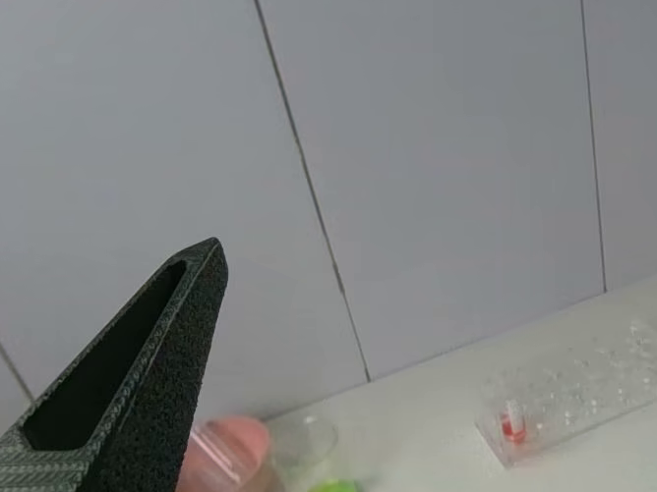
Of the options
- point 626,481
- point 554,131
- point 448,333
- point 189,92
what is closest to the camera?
point 626,481

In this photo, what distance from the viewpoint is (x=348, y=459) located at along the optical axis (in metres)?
0.772

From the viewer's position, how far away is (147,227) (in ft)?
2.494

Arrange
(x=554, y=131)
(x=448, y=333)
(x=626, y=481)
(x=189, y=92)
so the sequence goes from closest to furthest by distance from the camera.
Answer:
(x=626, y=481)
(x=189, y=92)
(x=554, y=131)
(x=448, y=333)

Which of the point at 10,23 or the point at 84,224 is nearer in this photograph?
the point at 10,23

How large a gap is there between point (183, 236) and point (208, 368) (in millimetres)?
188

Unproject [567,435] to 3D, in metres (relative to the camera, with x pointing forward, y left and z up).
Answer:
(0.697, -0.279, -0.221)

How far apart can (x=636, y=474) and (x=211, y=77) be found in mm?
621

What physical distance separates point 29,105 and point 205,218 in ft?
0.671

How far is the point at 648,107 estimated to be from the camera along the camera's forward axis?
0.826m

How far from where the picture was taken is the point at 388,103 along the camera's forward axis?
0.757 meters

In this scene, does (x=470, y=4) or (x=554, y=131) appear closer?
(x=470, y=4)

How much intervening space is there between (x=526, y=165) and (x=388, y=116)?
0.674 ft

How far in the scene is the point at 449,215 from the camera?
83.1 cm

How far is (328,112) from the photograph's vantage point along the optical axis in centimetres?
74.7

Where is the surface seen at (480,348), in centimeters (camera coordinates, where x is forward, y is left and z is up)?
(88.6, -22.0, -14.7)

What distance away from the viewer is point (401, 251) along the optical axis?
83.8 centimetres

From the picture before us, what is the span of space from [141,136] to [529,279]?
0.548 m

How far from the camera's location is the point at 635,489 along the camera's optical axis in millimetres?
609

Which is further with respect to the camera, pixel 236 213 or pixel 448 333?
pixel 448 333

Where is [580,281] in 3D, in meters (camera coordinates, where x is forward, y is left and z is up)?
(0.919, -0.385, -0.053)

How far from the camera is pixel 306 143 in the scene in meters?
0.757

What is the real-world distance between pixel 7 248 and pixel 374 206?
409 mm
